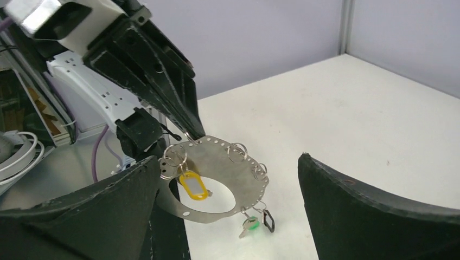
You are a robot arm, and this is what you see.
Prompt: Is a leftward move in the image the correct choice for getting from the yellow tag @ (189, 179) to the black tag @ (267, 219)?
Response: no

Prompt: In the horizontal range covered by the yellow tag @ (189, 179) and the black tag @ (267, 219), is the yellow tag @ (189, 179) at the left or right end?
Response: left

Prompt: Would the yellow tag @ (189, 179) need a longer hook than the black tag @ (267, 219) to pull it in to the camera?
Response: no

